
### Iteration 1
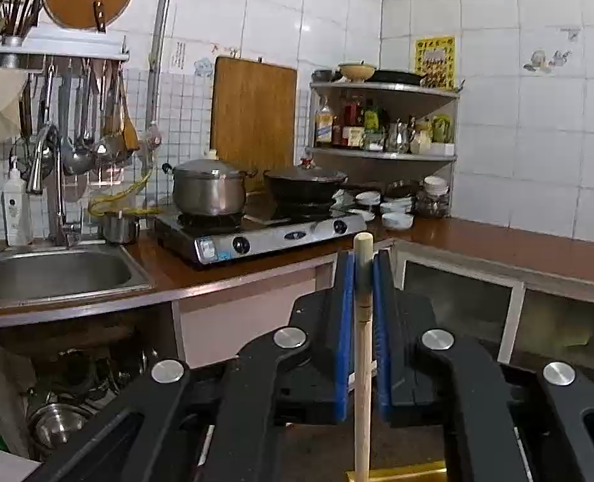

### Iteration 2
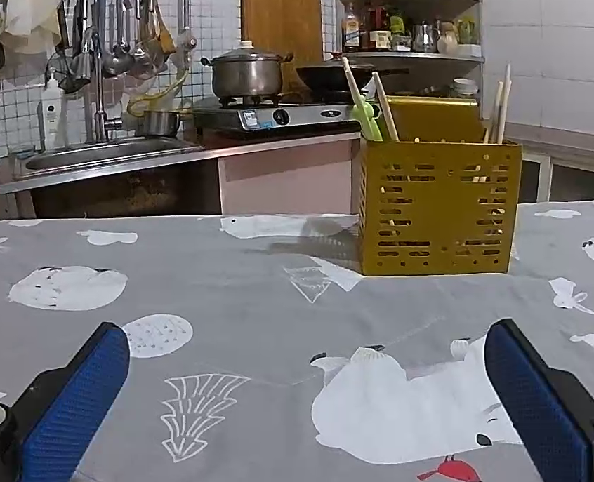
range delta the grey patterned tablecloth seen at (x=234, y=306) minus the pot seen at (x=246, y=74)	-99.7 cm
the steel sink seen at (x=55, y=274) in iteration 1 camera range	95.2 cm
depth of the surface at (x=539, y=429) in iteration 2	7.6 cm
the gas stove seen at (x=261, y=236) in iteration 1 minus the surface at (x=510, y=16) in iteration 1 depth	-24.6 cm
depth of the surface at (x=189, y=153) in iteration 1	151.2 cm
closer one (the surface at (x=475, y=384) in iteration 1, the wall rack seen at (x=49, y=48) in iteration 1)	The surface at (x=475, y=384) in iteration 1
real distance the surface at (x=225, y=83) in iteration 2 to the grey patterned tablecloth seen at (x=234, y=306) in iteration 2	119.1 cm
